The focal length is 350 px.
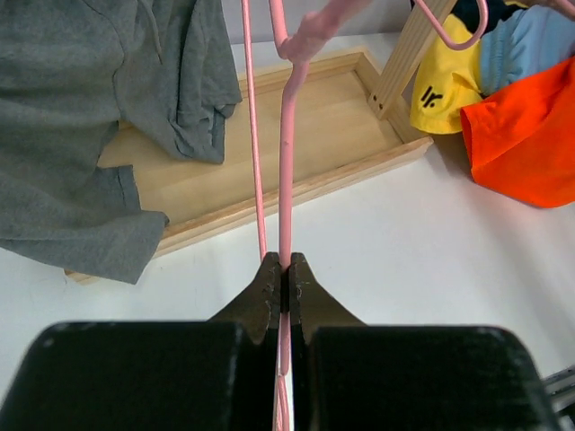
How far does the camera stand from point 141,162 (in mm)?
532

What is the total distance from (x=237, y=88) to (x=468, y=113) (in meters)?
0.36

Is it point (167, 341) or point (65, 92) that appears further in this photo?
point (65, 92)

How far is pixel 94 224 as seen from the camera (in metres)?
0.32

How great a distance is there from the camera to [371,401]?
0.098ft

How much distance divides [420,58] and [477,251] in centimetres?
31.8

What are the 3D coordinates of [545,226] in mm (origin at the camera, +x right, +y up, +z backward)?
(455, -18, -613)

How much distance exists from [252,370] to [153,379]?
0.066 ft

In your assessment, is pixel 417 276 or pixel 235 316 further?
pixel 417 276

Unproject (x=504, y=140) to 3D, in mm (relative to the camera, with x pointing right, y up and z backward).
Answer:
(326, 115, -524)

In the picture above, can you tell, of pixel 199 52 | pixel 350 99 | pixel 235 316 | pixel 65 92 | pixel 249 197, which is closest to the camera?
pixel 235 316

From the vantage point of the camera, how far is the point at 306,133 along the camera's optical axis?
0.61 m

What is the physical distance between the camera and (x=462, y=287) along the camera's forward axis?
0.54 metres

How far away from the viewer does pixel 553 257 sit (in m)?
0.59

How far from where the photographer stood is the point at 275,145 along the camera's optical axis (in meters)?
0.59

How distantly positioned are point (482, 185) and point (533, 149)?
106mm

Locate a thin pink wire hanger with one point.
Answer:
(287, 179)

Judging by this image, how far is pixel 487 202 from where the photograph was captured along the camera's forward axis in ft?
2.01
